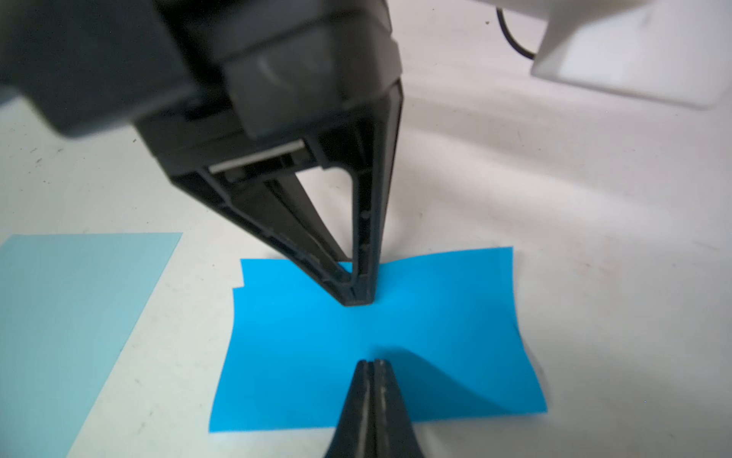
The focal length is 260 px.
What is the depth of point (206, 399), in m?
0.10
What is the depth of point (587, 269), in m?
0.12
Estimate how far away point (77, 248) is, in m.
0.15
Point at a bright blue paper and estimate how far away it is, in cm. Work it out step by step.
Location: (438, 323)
Opposite edges: (229, 346), (518, 333)
Span in the image = sqrt((518 - 229)^2 + (346 - 333)^2) = 289 px
True span: about 12.1 cm
Distance from the camera = focal length * true span / span in the image = 260 * 12.1 / 289 = 10.9 cm
